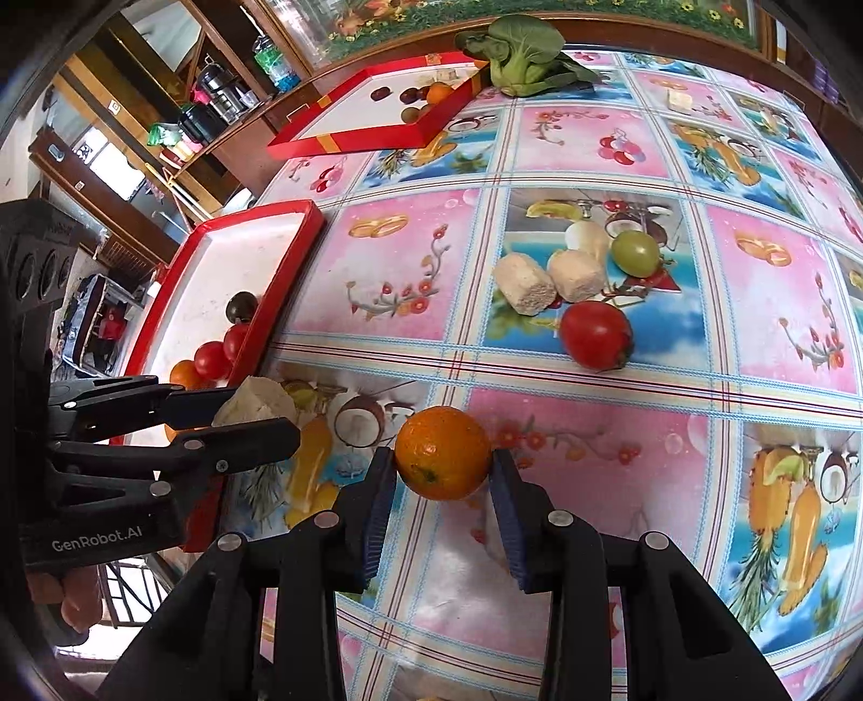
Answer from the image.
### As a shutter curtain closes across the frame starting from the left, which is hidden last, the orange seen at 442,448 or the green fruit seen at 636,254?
the green fruit

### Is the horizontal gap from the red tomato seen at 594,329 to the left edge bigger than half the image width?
yes

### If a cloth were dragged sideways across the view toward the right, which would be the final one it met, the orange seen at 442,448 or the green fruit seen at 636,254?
the green fruit

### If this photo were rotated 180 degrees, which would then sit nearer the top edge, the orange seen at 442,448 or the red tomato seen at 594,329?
the orange

